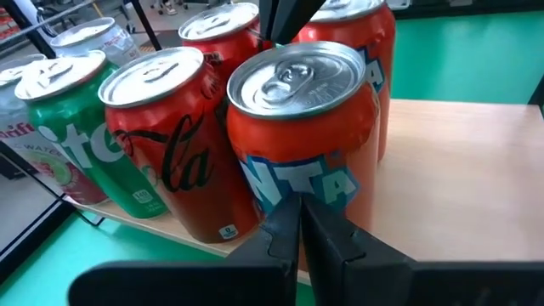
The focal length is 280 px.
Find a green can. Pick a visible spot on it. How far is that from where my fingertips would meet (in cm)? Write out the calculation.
Where the fingertips would meet: at (300, 203), depth ≈ 11.0 cm
Green can: at (59, 93), depth ≈ 15.2 cm
Ahead = object depth - fingertip depth = 15.2 - 11.0 = 4.2 cm
Right of the fingertips ≈ -13.0 cm
Down from the fingertips ≈ -5.3 cm
Total distance = √(ahead² + right² + down²) = √(4.2² + (-13.0)² + (-5.3)²) = 14.7 cm
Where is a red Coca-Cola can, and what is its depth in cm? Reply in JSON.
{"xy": [170, 127], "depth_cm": 12.6}
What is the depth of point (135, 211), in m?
0.217
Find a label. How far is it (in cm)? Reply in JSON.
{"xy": [293, 187], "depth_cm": 10.5}
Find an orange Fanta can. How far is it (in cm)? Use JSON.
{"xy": [302, 127], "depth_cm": 9.2}
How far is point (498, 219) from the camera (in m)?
0.171
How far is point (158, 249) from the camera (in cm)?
26.3
